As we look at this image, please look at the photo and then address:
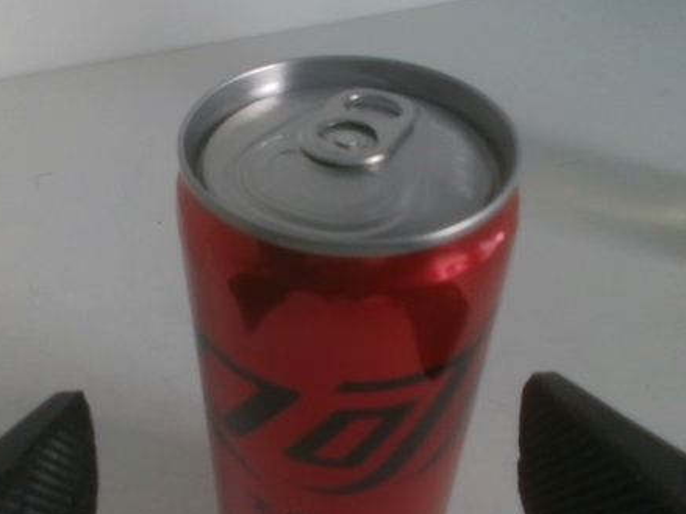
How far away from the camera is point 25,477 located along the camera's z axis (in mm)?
89

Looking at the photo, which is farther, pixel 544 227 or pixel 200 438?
pixel 544 227

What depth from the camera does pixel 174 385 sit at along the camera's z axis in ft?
0.818

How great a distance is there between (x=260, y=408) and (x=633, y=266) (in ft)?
0.825

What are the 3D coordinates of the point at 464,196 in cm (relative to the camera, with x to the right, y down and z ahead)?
(2.0, -1.0, 11.7)

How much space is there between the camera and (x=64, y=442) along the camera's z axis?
10.2 centimetres

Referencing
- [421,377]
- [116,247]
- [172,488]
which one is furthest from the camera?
[116,247]

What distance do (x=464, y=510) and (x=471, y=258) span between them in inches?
5.51

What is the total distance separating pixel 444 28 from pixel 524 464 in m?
0.452

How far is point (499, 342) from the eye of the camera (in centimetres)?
27.8

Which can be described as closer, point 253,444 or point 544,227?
point 253,444

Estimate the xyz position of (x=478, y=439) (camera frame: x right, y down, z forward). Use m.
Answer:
(0.045, 0.062, 0.244)

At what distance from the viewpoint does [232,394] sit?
0.115 metres

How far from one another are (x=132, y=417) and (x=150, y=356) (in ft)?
0.090

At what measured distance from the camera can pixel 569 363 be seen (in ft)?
0.892

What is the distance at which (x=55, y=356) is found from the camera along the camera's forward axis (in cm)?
25.5

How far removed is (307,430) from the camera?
0.112m
